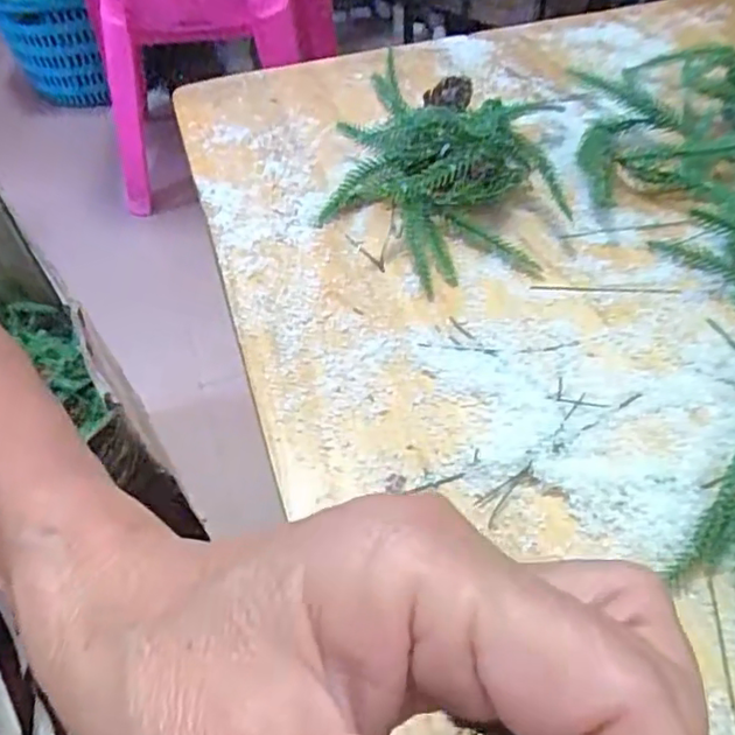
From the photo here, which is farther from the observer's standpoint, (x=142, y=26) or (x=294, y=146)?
(x=142, y=26)

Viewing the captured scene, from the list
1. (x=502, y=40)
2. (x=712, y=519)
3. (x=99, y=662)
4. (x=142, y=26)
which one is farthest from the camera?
(x=142, y=26)

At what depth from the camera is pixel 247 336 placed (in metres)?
0.330

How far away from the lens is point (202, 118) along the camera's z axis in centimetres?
46.2

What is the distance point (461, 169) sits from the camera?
0.365 metres

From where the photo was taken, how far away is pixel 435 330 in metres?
0.326

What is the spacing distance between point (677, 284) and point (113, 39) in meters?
1.603

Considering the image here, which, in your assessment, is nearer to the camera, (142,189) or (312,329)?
(312,329)

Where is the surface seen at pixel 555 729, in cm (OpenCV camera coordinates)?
(2.8, 5.3, 9.9)

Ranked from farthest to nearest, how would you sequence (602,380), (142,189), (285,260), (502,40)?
(142,189), (502,40), (285,260), (602,380)

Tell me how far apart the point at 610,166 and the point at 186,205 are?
1328 millimetres

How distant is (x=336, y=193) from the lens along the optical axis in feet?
1.290

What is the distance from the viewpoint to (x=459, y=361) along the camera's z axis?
1.021ft

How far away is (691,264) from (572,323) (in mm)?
78

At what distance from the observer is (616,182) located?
39.4cm

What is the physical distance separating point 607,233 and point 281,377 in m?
0.192

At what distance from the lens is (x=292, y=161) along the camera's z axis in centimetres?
42.4

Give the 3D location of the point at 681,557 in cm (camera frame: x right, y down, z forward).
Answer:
(11.4, 6.9, 24.6)

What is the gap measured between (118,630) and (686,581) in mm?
201

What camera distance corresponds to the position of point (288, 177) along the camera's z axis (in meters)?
0.409

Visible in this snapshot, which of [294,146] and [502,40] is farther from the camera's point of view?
[502,40]

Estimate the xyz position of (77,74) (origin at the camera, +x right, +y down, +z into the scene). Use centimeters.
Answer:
(-78.8, -79.7, 184.4)

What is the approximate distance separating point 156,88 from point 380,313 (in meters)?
1.489
